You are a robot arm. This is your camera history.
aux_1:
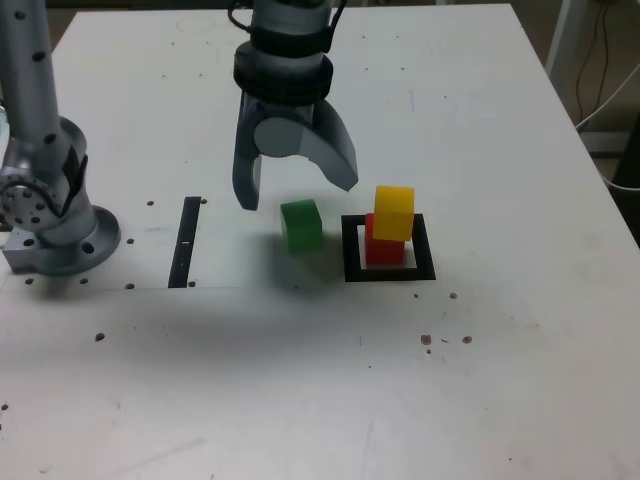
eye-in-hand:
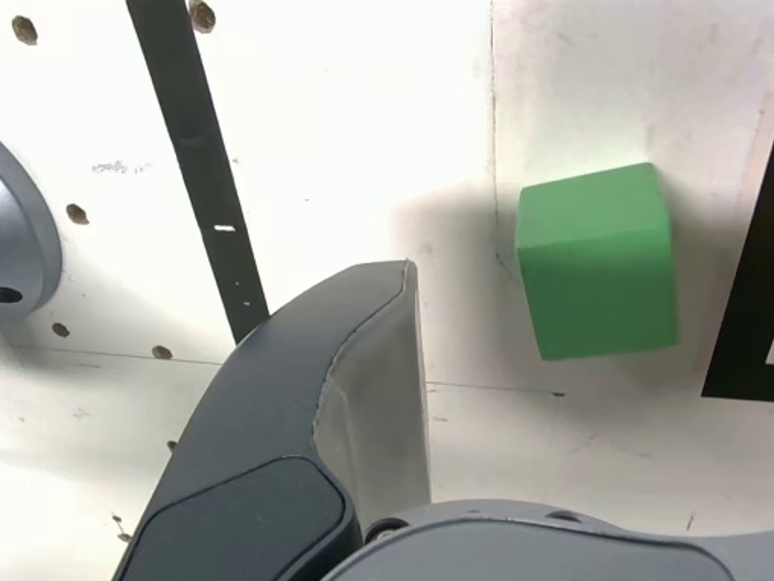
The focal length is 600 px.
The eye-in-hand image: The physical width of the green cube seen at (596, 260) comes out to 0.04 m.
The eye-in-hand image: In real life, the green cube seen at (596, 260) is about 0.06 m long.
